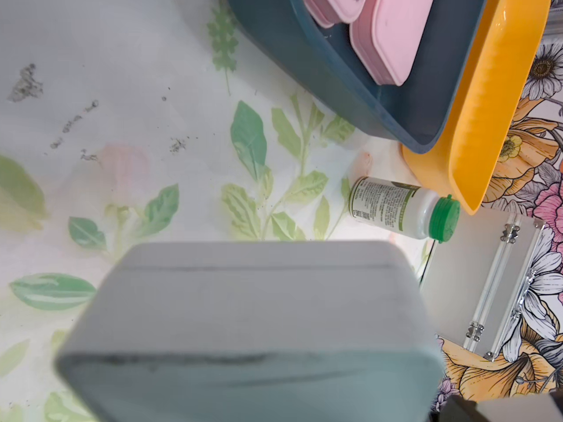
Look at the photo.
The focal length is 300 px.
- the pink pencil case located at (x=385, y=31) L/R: right
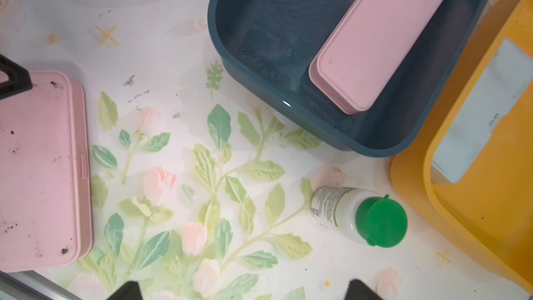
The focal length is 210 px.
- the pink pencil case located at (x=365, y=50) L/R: right
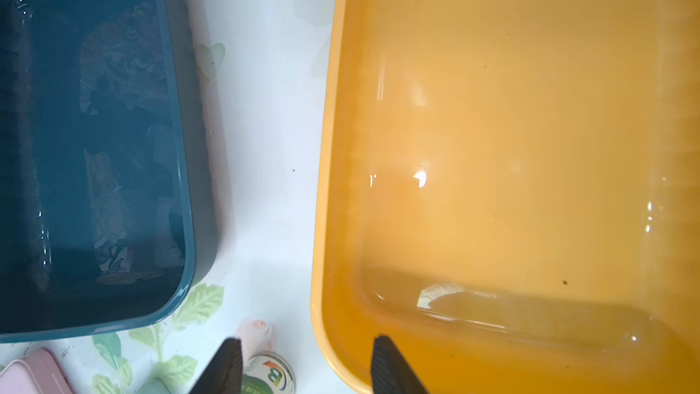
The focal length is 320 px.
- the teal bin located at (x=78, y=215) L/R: left
